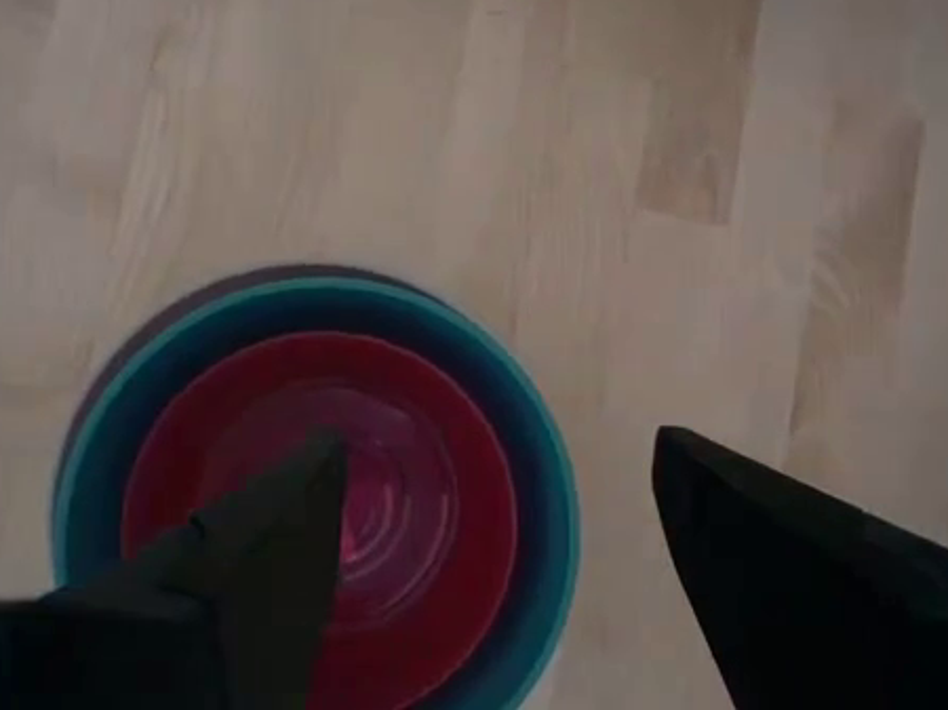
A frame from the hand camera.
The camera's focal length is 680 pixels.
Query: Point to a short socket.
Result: I can't tell, because I don't see any short socket.
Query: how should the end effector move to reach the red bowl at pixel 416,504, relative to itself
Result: Left by 2.1 centimeters; down by 8.6 centimeters; forward by 11.5 centimeters.
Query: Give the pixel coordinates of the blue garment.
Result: I'd need a view that shows the blue garment, and this one doesn't.
